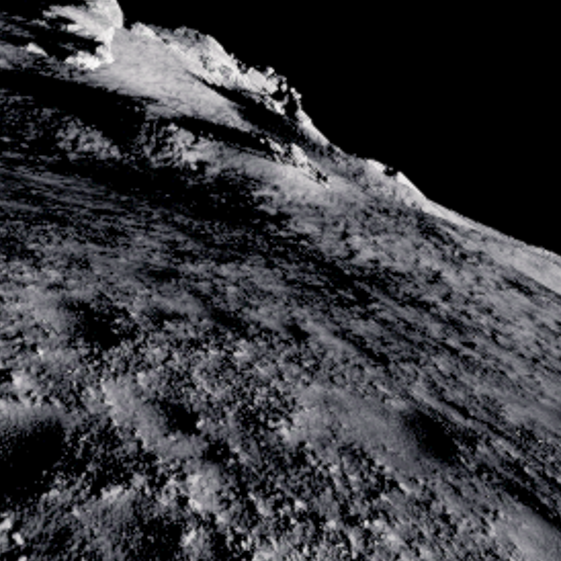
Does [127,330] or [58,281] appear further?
[58,281]

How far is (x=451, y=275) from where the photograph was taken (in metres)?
27.8

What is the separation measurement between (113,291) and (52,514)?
406cm

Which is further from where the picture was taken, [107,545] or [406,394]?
[406,394]

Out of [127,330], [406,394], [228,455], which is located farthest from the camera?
[406,394]

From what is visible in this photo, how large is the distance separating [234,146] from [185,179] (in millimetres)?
10836

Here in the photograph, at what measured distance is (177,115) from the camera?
43.8 meters

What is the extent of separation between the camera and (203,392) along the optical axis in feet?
16.7

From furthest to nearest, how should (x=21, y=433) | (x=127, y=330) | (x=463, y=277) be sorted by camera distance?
1. (x=463, y=277)
2. (x=127, y=330)
3. (x=21, y=433)

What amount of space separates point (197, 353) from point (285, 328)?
7.94 ft

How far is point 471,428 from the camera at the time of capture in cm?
704

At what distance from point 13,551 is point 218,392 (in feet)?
8.57

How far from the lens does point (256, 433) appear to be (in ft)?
15.6

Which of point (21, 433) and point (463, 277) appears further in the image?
point (463, 277)

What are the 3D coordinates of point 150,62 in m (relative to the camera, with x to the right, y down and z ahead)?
(-15.07, -25.24, 71.80)

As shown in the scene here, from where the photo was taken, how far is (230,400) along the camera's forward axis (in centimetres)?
515

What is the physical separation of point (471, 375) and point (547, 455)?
272 cm

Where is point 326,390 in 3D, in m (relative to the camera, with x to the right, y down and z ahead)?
(0.41, 0.93, 6.37)

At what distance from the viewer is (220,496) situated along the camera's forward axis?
372 centimetres

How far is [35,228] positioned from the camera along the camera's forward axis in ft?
28.7

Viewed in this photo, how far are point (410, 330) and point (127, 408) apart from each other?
26.4 feet

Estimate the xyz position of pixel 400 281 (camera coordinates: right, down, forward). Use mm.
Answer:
(3499, -129, 19839)

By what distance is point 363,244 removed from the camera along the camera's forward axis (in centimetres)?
2776
